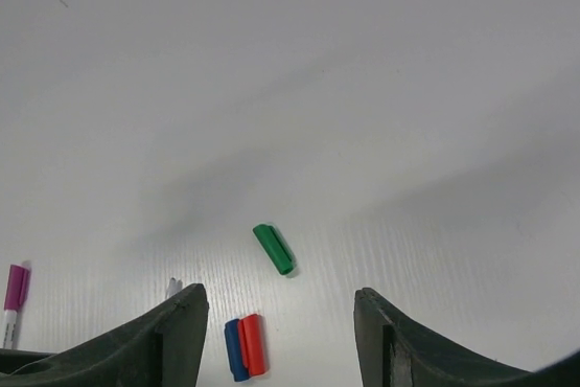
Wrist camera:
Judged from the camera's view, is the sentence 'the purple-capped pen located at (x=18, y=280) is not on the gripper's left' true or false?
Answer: false
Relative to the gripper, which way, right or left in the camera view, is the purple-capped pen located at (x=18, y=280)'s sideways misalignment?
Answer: left
